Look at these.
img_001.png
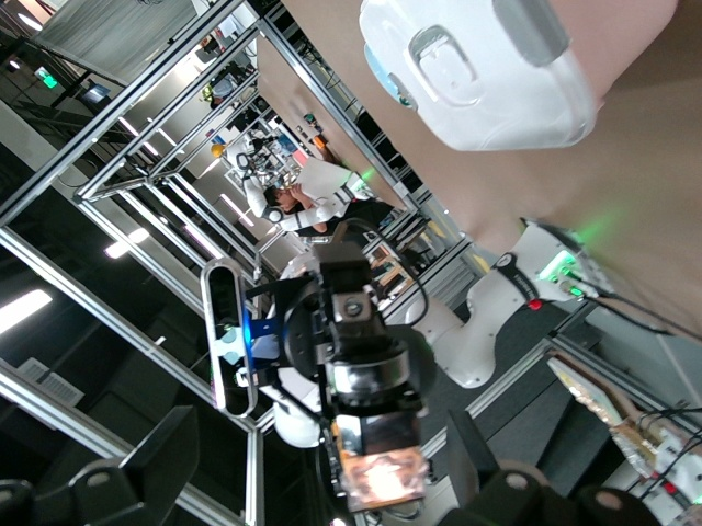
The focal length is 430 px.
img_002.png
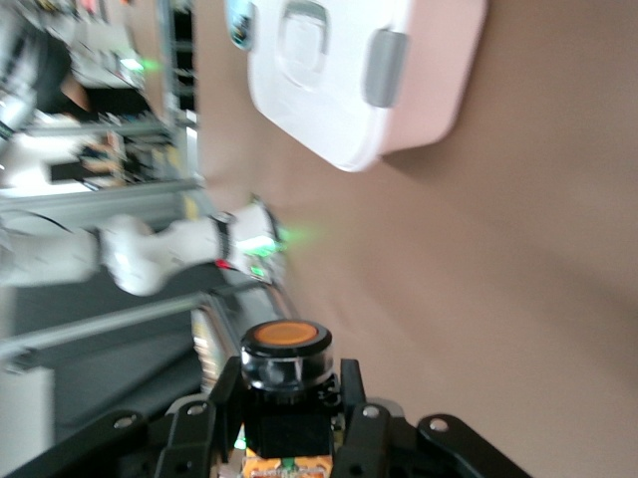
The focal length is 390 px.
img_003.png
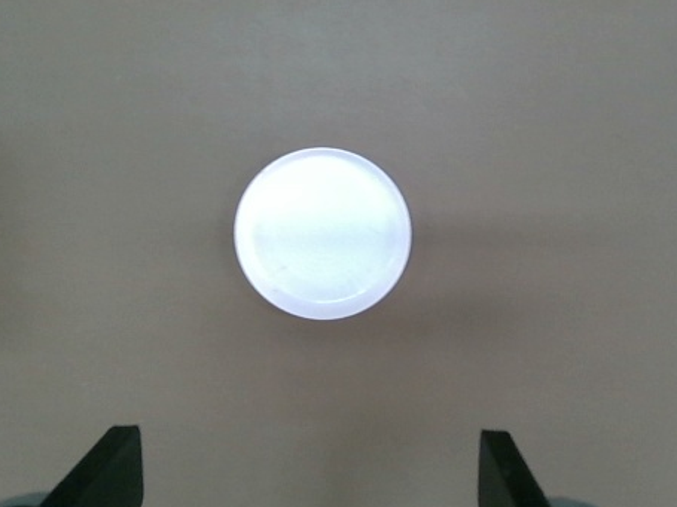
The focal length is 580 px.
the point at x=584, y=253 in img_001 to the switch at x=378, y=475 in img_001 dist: 807 millimetres.
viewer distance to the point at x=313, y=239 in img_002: 849 millimetres.
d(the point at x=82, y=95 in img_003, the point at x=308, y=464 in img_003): 484 millimetres.
